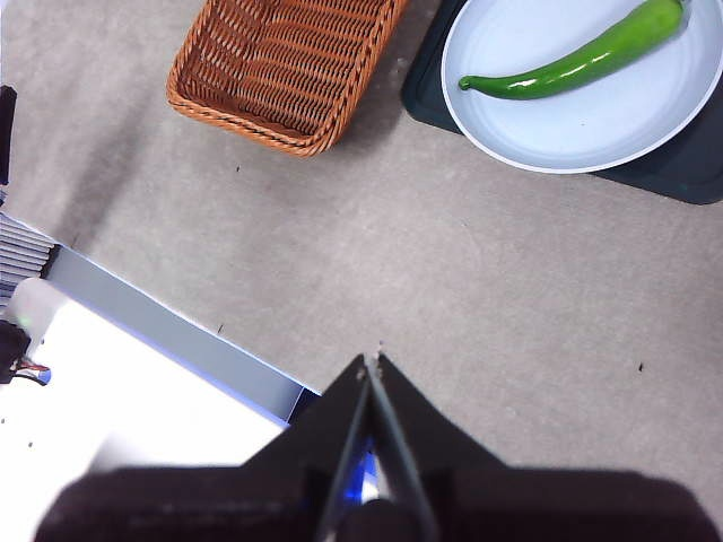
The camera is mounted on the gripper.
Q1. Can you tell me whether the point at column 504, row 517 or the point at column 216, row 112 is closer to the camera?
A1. The point at column 504, row 517.

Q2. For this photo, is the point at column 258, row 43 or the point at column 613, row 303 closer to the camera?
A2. The point at column 613, row 303.

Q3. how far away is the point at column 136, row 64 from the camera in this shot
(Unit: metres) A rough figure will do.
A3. Approx. 0.59 m.

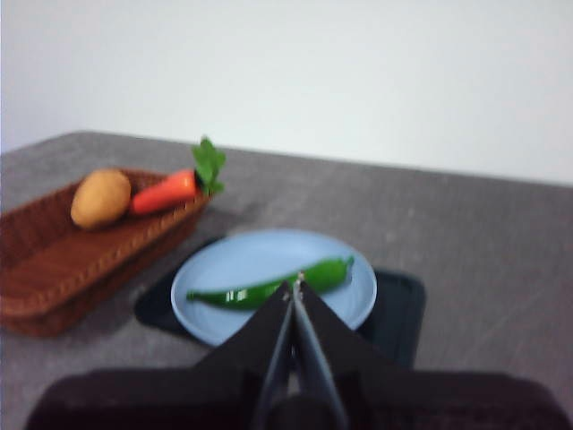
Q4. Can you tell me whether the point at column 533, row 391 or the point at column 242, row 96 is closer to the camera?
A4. The point at column 533, row 391.

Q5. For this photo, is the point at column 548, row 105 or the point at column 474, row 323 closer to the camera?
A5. The point at column 474, row 323.

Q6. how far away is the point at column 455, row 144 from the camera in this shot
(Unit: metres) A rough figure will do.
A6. Approx. 0.70 m.

